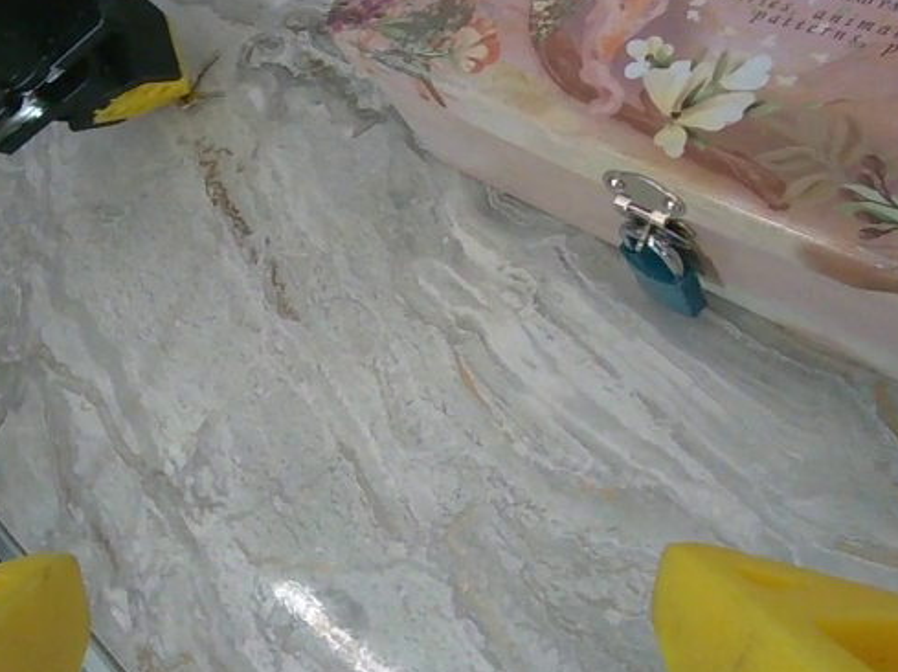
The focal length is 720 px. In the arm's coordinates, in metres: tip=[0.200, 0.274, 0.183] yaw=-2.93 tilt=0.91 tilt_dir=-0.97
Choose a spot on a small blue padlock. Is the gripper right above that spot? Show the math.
Small blue padlock: at (663, 267)
Where the gripper would land: (600, 587)
Error right in the picture ≈ 0.038 m
Error up in the picture ≈ 0.089 m
Picture right, in the arm's axes = (cos(yaw), sin(yaw)) = (cos(-2.93), sin(-2.93)) = (-0.978, -0.210)
Picture up, in the arm's axes = (-sin(yaw), cos(yaw)) = (0.210, -0.978)
Move = error right × picture right + error up × picture up = 0.038 × (-0.978, -0.210) + 0.089 × (0.210, -0.978) = (-0.018, -0.095) m
New position = tip + move = (0.200, 0.274) + (-0.018, -0.095) = (0.182, 0.179) m
Distance to move = √((-0.018)² + (-0.095)²) = 0.097 m
Lined up (within 0.02 m)? 0.097 ≥ 0.02, so no
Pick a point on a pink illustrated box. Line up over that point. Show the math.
Pink illustrated box: at (728, 72)
Where the gripper would land: (600, 587)
Error right in the picture ≈ 0.062 m
Error up in the picture ≈ 0.117 m
Picture right, in the arm's axes = (cos(yaw), sin(yaw)) = (cos(-2.93), sin(-2.93)) = (-0.978, -0.210)
Picture up, in the arm's axes = (-sin(yaw), cos(yaw)) = (0.210, -0.978)
Move = error right × picture right + error up × picture up = 0.062 × (-0.978, -0.210) + 0.117 × (0.210, -0.978) = (-0.036, -0.127) m
New position = tip + move = (0.200, 0.274) + (-0.036, -0.127) = (0.164, 0.147) m
Distance to move = √((-0.036)² + (-0.127)²) = 0.132 m
Lined up to begin with (within 0.02 m)? 0.132 ≥ 0.02, so no
